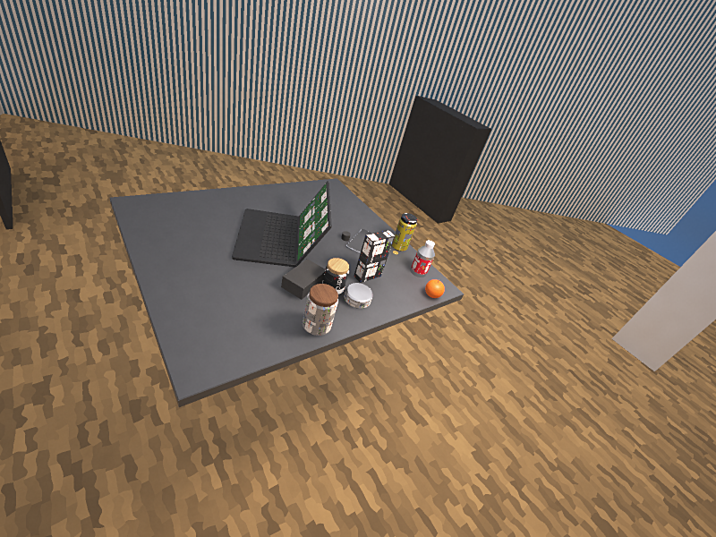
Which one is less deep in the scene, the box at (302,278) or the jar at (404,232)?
the box
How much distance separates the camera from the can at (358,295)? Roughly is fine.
113 centimeters
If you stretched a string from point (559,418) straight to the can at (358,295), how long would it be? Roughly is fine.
173 centimeters
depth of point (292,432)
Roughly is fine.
173 centimeters
